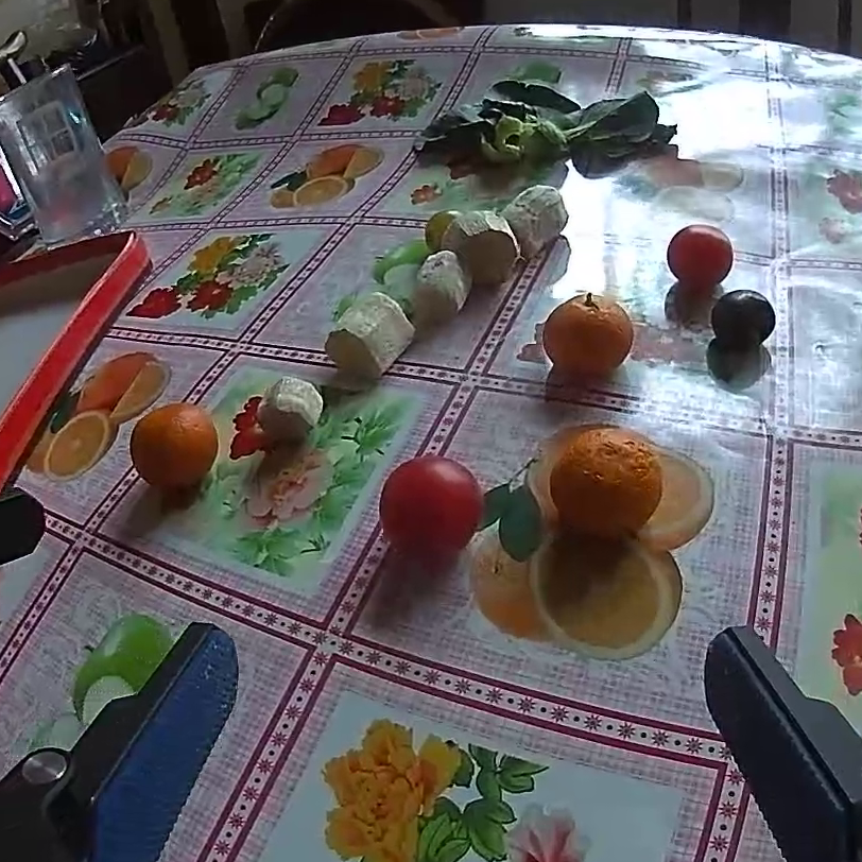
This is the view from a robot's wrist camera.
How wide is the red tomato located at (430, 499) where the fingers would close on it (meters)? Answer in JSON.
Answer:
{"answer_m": 0.031}
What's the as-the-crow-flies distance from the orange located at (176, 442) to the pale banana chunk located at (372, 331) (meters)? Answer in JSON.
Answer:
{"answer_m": 0.090}
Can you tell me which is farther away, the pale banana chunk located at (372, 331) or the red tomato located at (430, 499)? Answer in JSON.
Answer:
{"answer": "pale banana chunk"}
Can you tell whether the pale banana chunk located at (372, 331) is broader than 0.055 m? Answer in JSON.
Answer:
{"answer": false}
